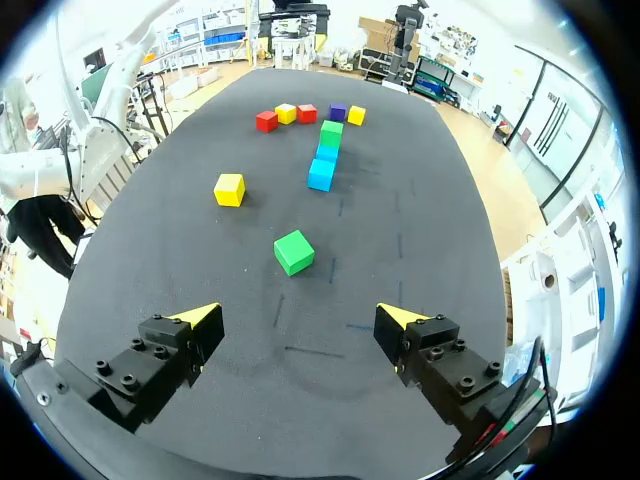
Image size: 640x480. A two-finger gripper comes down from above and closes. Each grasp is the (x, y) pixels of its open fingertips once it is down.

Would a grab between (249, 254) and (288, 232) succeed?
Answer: No

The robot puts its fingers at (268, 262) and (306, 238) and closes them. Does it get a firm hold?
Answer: Yes

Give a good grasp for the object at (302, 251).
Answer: [[272, 269], [313, 245]]

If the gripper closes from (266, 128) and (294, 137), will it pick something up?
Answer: No

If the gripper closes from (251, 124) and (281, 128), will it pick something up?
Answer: Yes

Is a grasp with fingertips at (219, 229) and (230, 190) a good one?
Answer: No

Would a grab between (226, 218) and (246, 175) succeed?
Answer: Yes

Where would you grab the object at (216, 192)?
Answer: [[208, 196], [255, 196]]

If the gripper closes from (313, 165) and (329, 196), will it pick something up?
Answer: Yes

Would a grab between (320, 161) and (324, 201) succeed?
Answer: Yes

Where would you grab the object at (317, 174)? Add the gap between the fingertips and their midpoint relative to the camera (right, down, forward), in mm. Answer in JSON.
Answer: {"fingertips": [[302, 175], [338, 184]], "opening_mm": 53, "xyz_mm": [21, -74, 288]}

